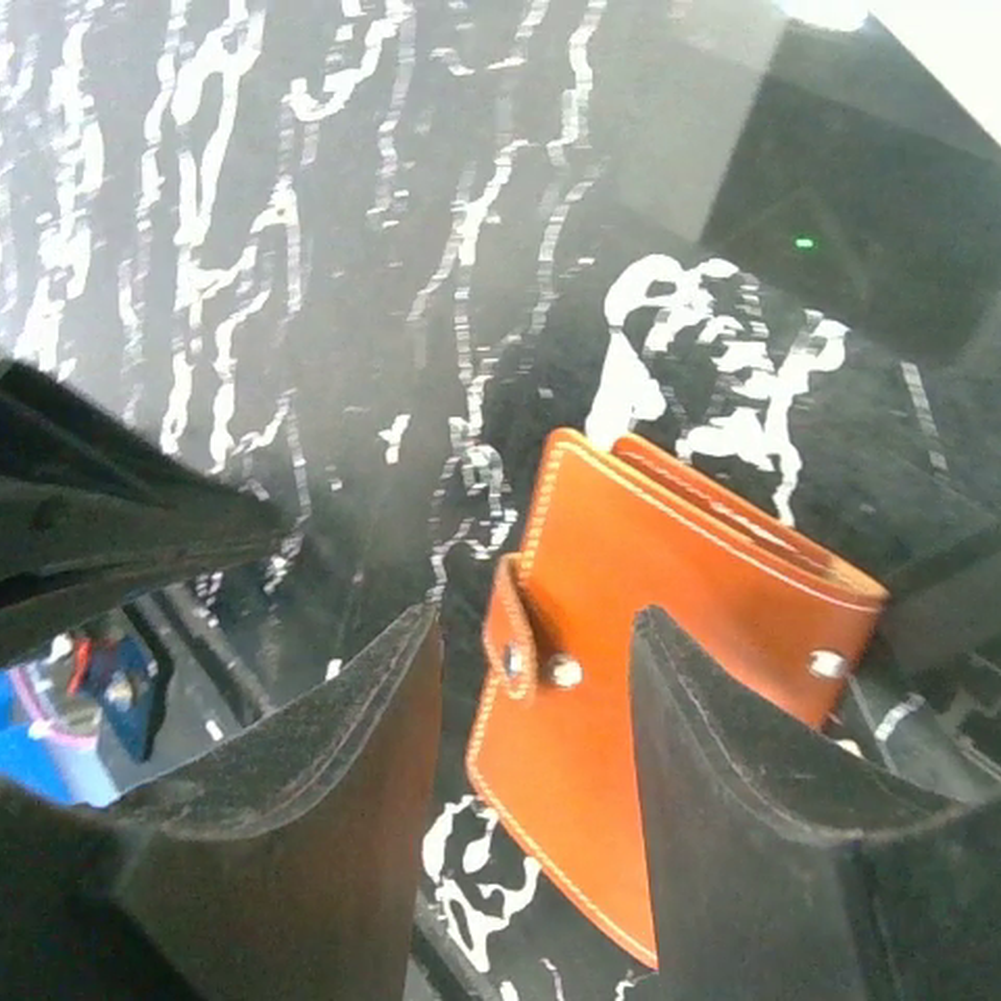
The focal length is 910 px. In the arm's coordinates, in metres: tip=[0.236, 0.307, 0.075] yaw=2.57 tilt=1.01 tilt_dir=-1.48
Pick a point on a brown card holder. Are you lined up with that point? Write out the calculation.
Brown card holder: at (643, 536)
Where the gripper would land, going straight down: (695, 578)
Offset right in the image ≈ -0.014 m
Offset up in the image ≈ 0.007 m
Image right, in the arm's axes = (cos(yaw), sin(yaw)) = (cos(2.57), sin(2.57)) = (-0.841, 0.541)
Image up, in the arm's axes = (-sin(yaw), cos(yaw)) = (-0.541, -0.841)
Move = offset right · image right + offset up · image up = -0.014 · (-0.841, 0.541) + 0.007 · (-0.541, -0.841) = (0.008, -0.013) m
Target = tip + move = (0.236, 0.307) + (0.008, -0.013) = (0.244, 0.294) m
Length of the move = √(0.008² + (-0.013)²) = 0.015 m
Lined up (within 0.02 m)? 0.015 < 0.02, so yes
